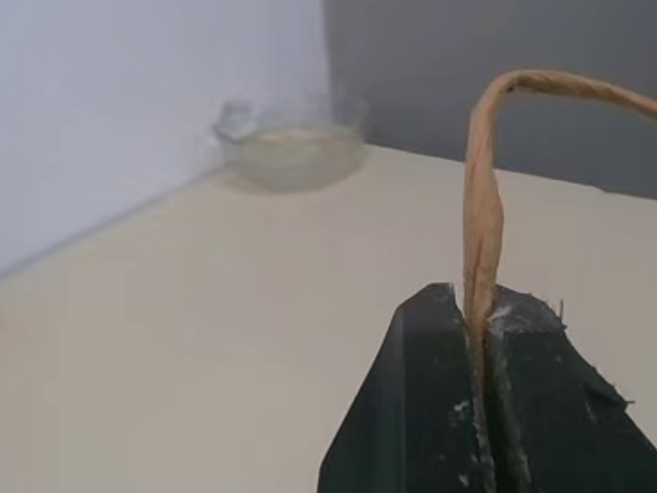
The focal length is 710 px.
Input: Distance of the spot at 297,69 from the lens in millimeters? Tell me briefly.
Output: 829 millimetres or so.
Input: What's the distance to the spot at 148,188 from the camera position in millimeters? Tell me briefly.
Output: The spot at 148,188 sits about 736 millimetres away.
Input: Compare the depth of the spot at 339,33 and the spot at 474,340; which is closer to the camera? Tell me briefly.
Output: The spot at 474,340 is nearer the lens.
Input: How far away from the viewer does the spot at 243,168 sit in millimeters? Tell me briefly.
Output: The camera is 747 millimetres from the spot at 243,168.
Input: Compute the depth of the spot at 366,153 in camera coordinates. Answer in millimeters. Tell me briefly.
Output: Roughly 797 millimetres.
